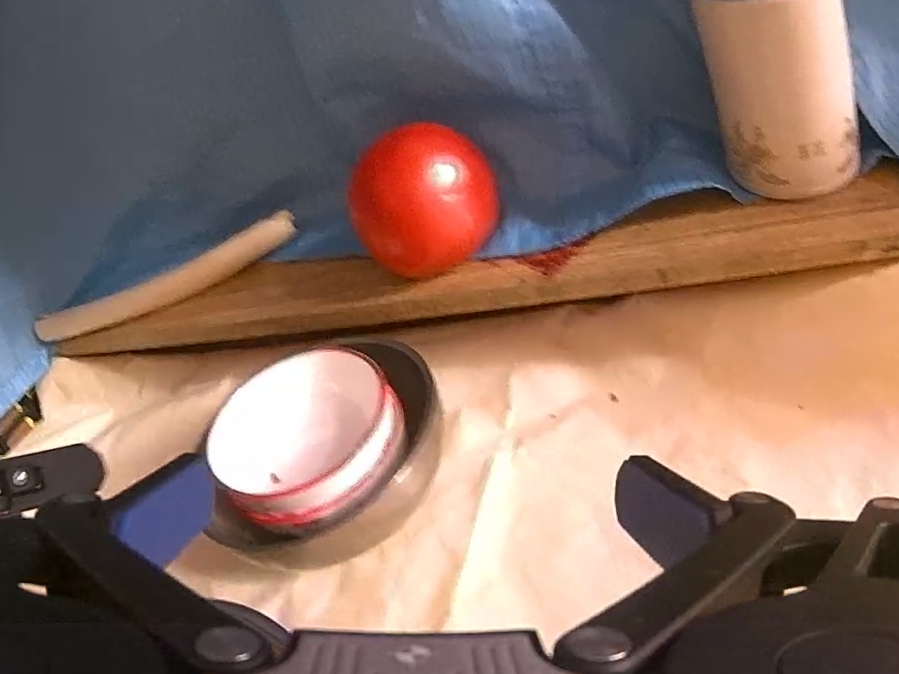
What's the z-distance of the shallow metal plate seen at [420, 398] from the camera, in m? 0.267 metres
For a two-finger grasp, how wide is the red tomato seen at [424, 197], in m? 0.068 metres
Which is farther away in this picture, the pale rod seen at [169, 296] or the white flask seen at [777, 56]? The pale rod
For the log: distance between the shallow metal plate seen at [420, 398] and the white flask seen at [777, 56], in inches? 8.0 inches
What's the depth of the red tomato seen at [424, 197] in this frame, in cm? 26.7 centimetres
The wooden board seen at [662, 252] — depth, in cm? 24.4 centimetres
